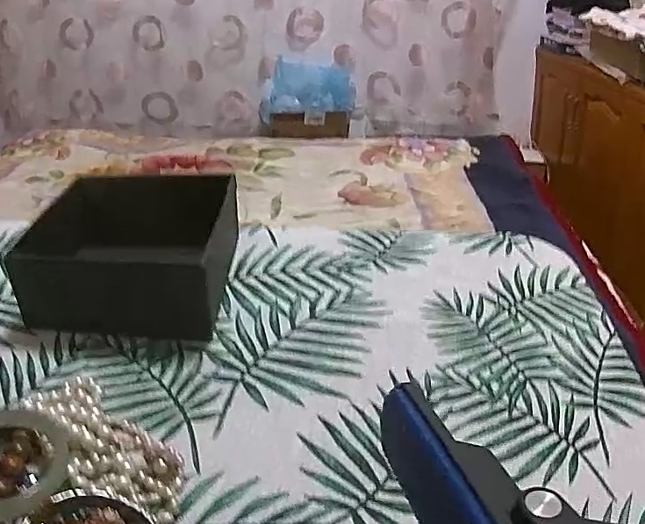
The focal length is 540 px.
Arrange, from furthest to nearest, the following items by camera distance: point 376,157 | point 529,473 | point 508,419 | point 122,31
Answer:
point 122,31 → point 376,157 → point 508,419 → point 529,473

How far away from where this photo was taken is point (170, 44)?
2.027m

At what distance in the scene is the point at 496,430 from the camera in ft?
0.864

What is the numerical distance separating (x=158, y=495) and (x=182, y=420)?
0.174 feet

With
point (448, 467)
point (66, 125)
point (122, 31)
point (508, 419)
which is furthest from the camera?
point (66, 125)

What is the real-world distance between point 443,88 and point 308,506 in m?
2.146

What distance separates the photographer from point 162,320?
30.7 cm

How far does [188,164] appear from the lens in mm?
1347

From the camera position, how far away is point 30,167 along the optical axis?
4.086 feet

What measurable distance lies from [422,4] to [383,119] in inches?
20.19

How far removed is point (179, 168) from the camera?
1340mm

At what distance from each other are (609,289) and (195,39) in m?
1.789

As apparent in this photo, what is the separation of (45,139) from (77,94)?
0.819 meters

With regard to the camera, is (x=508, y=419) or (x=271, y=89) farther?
(x=271, y=89)

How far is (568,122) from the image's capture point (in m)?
1.902

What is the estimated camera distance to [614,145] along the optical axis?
1581mm

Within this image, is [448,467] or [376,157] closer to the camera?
[448,467]

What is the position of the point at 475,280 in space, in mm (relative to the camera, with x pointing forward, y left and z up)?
(382, -112, -13)

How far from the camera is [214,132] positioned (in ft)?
7.301

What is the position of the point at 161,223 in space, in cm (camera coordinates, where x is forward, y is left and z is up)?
(40.3, 12.3, 3.0)

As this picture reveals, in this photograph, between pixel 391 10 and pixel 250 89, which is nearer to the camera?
pixel 391 10

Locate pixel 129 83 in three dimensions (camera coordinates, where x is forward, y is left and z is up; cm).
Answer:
(209.0, 79.0, 76.0)

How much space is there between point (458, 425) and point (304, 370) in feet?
0.299
